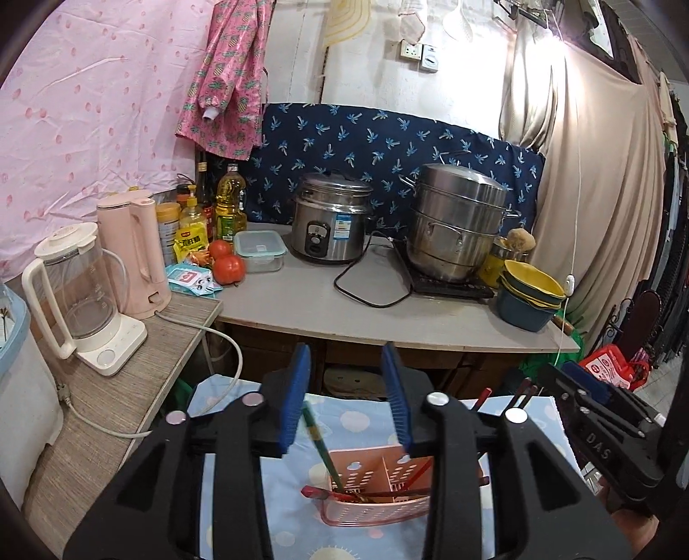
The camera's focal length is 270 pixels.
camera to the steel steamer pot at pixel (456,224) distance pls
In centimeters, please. 65.9 cm
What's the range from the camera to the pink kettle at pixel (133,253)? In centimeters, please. 37.2 cm
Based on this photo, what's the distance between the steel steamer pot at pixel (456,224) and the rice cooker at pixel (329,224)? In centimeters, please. 35.7 cm
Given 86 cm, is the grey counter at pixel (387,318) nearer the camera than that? Yes
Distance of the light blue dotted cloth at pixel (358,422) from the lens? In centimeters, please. 39.7 cm
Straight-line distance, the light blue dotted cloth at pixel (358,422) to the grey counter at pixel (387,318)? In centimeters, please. 28.3 cm
